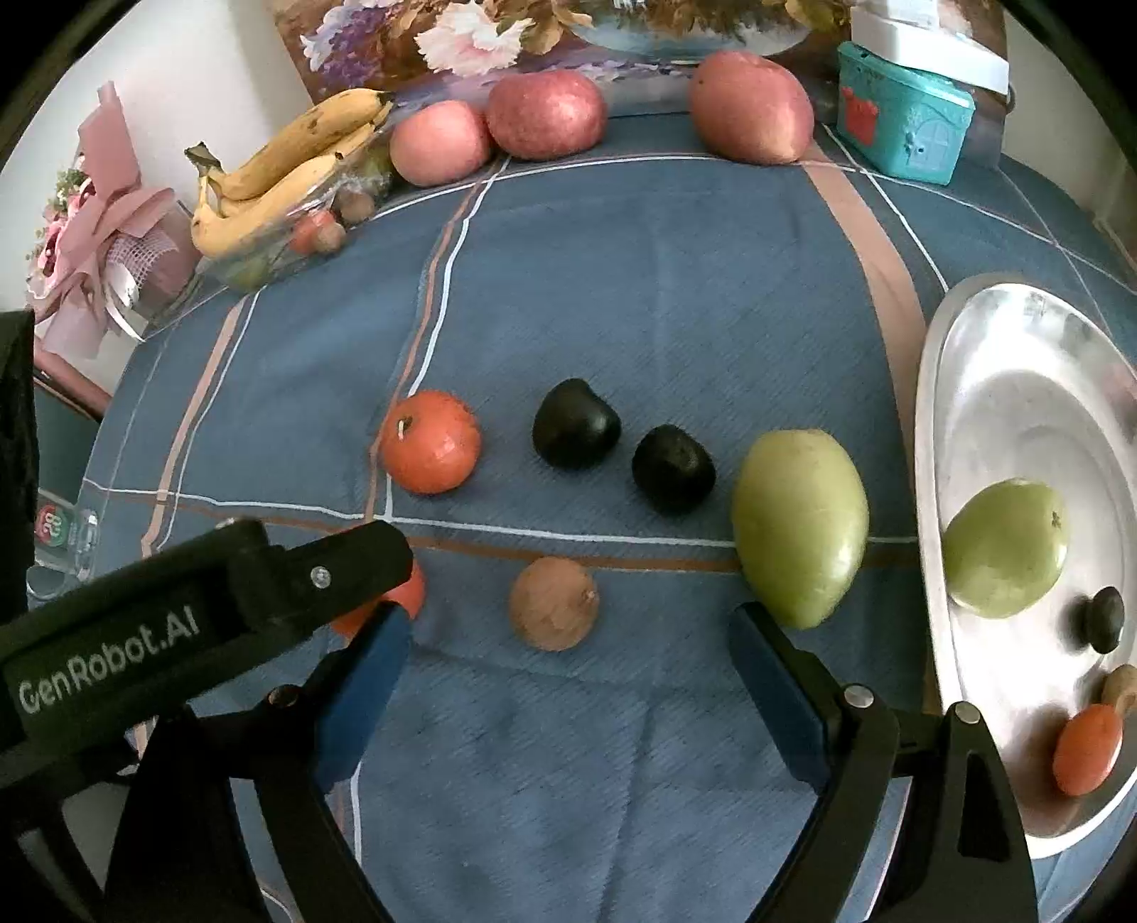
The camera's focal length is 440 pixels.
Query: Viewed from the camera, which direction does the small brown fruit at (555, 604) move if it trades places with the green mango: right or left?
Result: Right.
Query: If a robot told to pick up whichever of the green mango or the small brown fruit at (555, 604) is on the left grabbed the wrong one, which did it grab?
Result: The green mango.
